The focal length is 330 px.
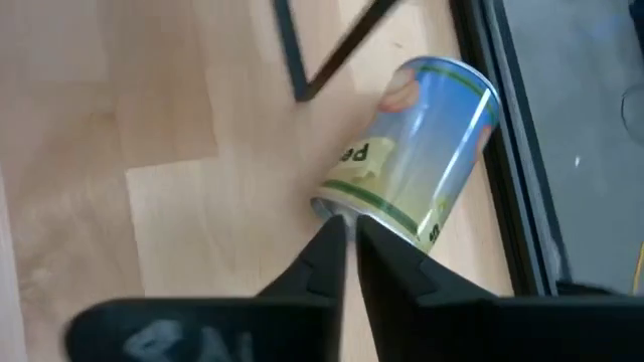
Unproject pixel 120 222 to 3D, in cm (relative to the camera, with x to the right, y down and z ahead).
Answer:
(-9.9, 2.1, 16.1)

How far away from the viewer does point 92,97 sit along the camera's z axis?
16.3cm

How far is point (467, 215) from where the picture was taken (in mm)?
240

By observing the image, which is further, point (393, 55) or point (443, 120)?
point (393, 55)

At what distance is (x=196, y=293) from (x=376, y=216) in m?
0.101

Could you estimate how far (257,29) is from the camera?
7.81 inches

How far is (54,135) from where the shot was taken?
155 mm

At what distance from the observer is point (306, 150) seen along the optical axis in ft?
0.660

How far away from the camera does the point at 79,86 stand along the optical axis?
161mm

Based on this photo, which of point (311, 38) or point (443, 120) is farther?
point (311, 38)

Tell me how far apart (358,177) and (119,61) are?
138mm

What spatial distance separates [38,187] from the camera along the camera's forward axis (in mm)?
151

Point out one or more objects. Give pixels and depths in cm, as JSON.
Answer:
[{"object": "toppled green-and-yellow-labelled tin can", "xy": [418, 151], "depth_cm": 16.8}]

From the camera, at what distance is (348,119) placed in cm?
21.4

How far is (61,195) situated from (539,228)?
0.299 m

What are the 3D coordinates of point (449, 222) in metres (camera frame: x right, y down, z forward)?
(0.093, 0.030, 0.234)

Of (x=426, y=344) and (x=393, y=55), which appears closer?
(x=426, y=344)

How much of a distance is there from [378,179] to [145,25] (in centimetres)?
15.0
